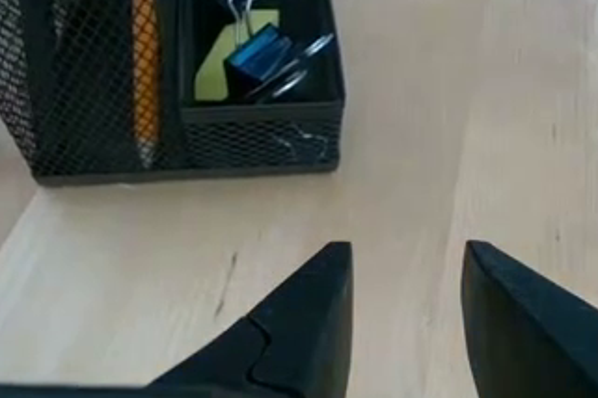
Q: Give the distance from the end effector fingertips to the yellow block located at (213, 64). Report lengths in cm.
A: about 13.1 cm
